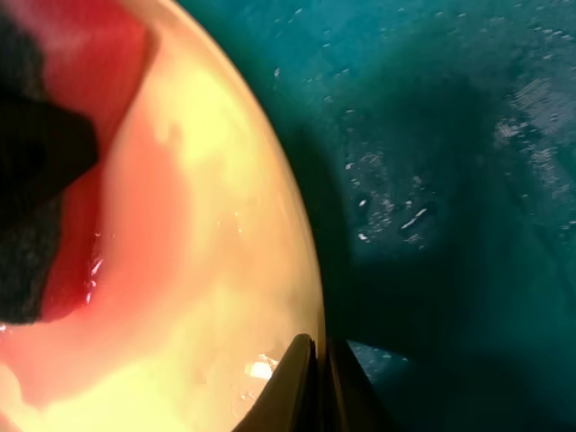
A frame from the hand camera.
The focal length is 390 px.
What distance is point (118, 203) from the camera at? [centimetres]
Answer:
12 centimetres
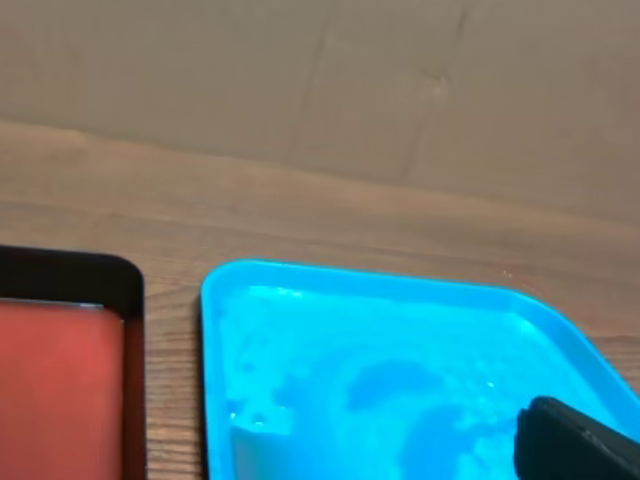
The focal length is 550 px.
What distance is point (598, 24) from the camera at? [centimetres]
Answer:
63 centimetres
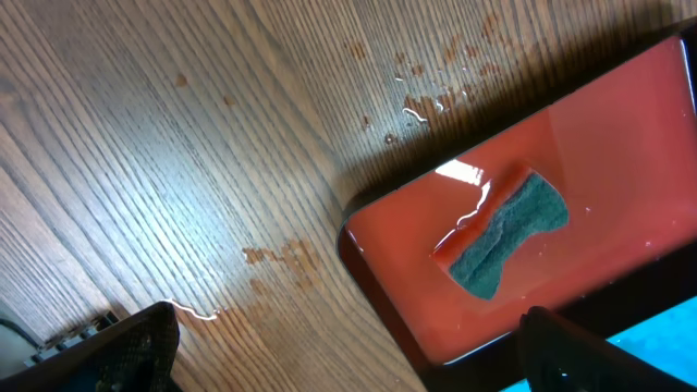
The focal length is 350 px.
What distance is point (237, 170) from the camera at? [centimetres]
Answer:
24 centimetres
